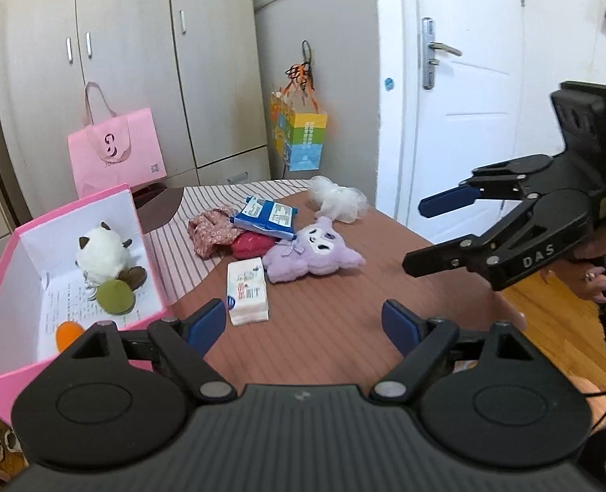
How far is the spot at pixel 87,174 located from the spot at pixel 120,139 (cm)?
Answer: ~16.1 centimetres
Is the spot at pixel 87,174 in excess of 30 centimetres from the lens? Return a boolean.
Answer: true
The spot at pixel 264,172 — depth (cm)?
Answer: ~134.7 centimetres
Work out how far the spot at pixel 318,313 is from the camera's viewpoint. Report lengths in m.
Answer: ~0.313 metres
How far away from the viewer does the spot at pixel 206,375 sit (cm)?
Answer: ~6.5 centimetres
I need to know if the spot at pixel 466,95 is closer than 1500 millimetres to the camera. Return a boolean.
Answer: true
